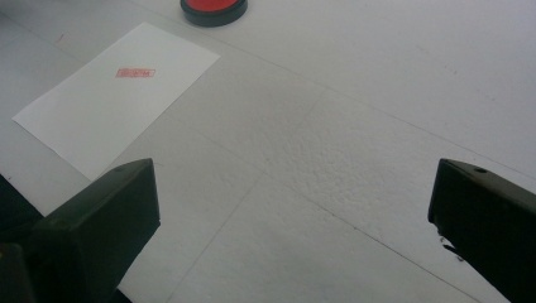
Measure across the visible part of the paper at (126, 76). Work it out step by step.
True size ≈ 14.5 cm
Edges: (53, 148), (170, 34)
Size in pixels = √((170 − 53)² + (148 − 34)²) = 163 px
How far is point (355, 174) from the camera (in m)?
0.186
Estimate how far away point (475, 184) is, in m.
0.074
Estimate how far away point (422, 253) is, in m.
0.159
